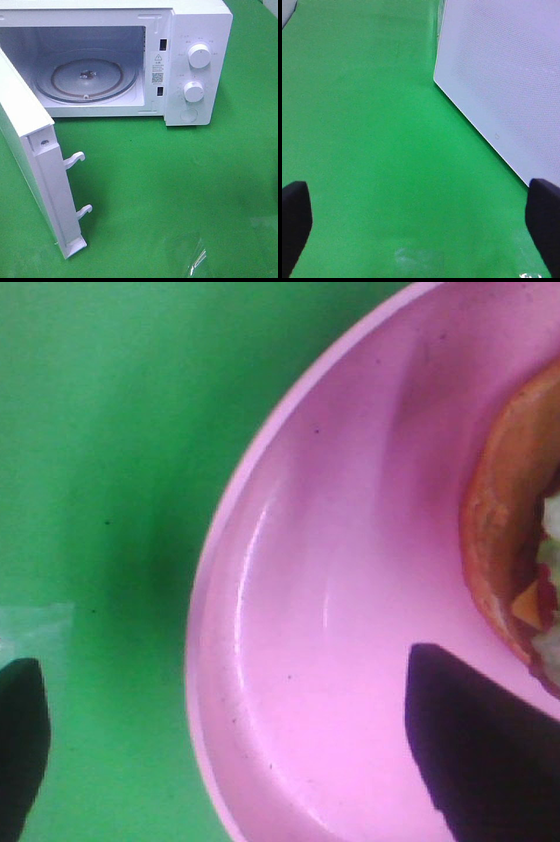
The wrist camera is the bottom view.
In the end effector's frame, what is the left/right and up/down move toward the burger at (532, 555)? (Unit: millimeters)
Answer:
74 millimetres to the right, 20 millimetres up
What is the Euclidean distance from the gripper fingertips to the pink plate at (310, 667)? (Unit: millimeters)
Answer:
About 62 millimetres
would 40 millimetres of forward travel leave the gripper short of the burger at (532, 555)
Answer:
Nope
